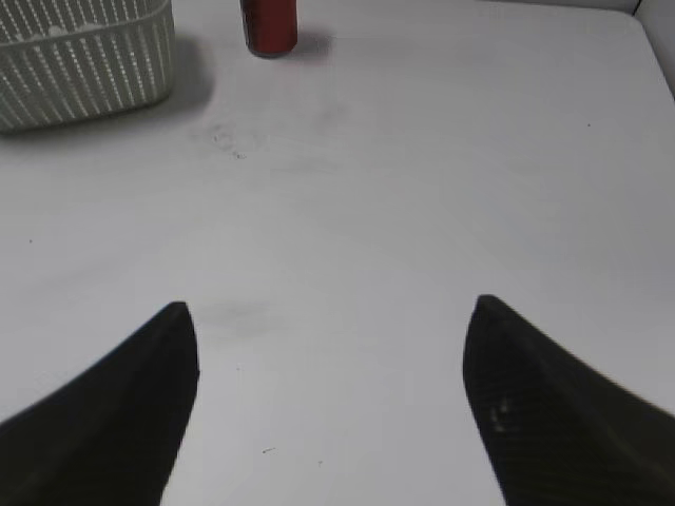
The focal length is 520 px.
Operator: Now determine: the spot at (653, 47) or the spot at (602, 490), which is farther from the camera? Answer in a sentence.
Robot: From the camera's viewpoint, the farther of the spot at (653, 47) and the spot at (602, 490) is the spot at (653, 47).
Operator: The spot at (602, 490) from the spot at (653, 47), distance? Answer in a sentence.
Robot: Going straight from the spot at (602, 490) to the spot at (653, 47) covers 625 millimeters.
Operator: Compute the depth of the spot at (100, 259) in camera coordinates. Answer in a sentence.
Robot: In this image, the depth of the spot at (100, 259) is roughly 381 millimeters.
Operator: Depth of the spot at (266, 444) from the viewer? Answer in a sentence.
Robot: The photo places the spot at (266, 444) at a depth of 298 millimeters.
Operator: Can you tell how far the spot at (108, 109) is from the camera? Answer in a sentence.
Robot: By my estimate, the spot at (108, 109) is 465 millimeters from the camera.
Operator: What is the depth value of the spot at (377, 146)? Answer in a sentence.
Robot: The spot at (377, 146) sits 456 millimeters from the camera.
